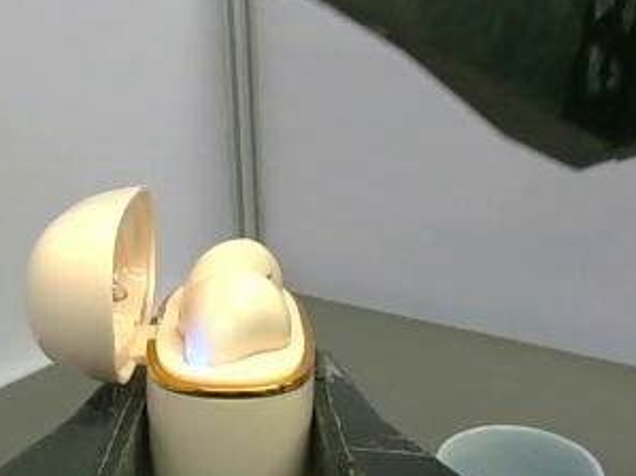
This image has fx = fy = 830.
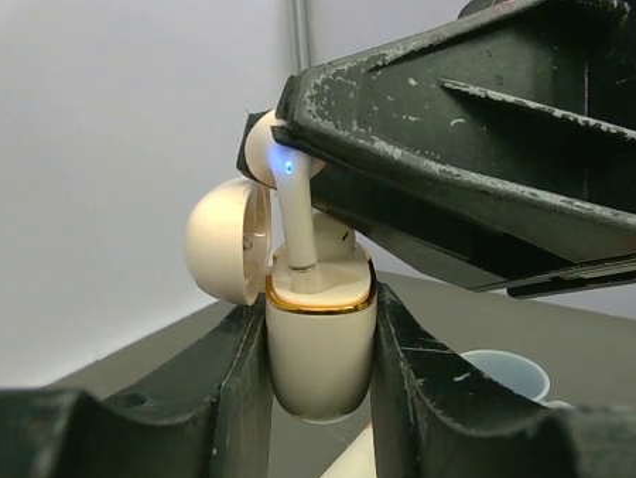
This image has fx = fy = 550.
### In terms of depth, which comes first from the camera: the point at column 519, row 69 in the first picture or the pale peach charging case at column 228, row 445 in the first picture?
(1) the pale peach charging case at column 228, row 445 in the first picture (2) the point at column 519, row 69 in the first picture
(1)

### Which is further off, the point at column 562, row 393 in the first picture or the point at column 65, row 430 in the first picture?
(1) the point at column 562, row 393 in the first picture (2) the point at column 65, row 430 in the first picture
(1)

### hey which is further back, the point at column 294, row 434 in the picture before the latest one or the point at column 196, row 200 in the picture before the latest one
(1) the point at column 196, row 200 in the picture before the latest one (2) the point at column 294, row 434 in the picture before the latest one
(1)

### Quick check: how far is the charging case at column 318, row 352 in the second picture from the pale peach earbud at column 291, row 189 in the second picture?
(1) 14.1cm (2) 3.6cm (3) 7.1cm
(2)

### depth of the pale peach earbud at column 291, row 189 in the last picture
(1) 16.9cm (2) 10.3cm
(2)

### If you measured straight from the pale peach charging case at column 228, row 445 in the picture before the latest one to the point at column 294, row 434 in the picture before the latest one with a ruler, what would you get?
1.0cm

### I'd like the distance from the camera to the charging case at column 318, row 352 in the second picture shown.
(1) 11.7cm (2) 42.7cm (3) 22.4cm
(1)

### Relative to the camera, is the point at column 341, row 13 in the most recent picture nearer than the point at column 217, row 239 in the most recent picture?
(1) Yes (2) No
(2)

